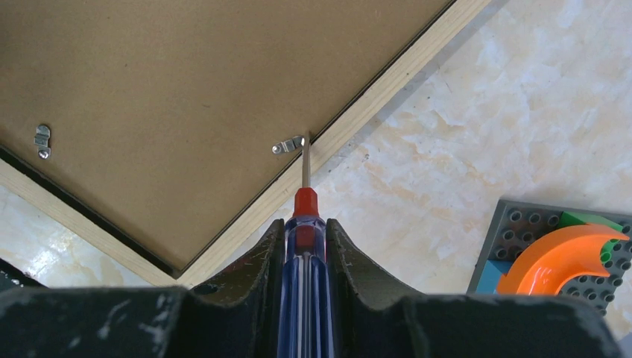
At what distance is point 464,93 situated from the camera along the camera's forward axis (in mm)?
223

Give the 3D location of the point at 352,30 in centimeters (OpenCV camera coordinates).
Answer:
(2.2, -9.3, 19.7)

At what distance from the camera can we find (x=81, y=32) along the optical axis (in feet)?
0.609

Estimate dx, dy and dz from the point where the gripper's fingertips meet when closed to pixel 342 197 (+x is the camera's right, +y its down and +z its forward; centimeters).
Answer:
(2.3, -0.8, 9.2)

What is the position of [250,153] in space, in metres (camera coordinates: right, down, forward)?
(-0.044, -0.019, 0.216)

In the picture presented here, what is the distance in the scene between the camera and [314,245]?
5.06 inches

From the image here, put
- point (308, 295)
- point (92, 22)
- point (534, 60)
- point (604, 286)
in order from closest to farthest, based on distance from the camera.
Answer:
point (308, 295)
point (92, 22)
point (534, 60)
point (604, 286)

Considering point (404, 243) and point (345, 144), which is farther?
point (404, 243)

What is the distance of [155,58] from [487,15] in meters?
0.213

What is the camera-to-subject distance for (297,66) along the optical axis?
202mm

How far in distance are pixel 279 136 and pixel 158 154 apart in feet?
0.265

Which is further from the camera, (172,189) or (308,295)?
(172,189)

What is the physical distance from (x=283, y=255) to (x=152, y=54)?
0.159m

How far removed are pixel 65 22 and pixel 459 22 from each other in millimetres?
231

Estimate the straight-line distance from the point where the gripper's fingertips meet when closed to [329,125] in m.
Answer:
0.086

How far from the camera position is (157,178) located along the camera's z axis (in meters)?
0.216

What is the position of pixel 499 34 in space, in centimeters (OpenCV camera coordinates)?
(12.2, -9.8, 21.2)

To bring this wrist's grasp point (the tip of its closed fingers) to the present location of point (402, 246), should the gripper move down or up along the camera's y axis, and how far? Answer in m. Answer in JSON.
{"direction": "down", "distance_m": 0.032}

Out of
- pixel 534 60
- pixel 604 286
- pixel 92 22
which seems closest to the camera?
pixel 92 22

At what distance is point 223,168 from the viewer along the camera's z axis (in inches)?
8.59

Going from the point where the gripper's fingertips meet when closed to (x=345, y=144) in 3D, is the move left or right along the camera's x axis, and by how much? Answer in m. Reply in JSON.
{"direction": "right", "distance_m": 0.025}

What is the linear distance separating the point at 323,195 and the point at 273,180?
4.0 centimetres

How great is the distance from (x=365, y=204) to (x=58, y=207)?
20.8 centimetres

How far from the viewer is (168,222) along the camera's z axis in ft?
0.746

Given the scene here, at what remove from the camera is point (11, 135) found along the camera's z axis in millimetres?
201

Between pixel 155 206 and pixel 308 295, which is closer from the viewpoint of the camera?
pixel 308 295

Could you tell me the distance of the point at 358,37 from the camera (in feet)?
0.650
